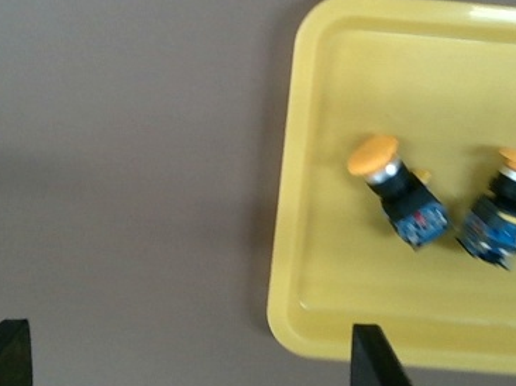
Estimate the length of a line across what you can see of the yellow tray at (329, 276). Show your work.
True span ~ 26.7 cm
Opposite edges: (470, 370), (500, 7)
Apparent span = sqrt((500 - 470)**2 + (370 - 7)**2) = 364 px
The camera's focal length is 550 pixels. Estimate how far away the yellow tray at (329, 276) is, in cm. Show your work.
Depth = focal length * true span / apparent span = 550 * 26.7 / 364 = 40.3 cm
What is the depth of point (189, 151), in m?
0.403
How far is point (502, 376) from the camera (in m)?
0.436
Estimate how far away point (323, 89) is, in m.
0.391
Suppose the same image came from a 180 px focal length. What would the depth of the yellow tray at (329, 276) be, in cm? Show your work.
Depth = focal length * true span / apparent span = 180 * 26.7 / 364 = 13.2 cm
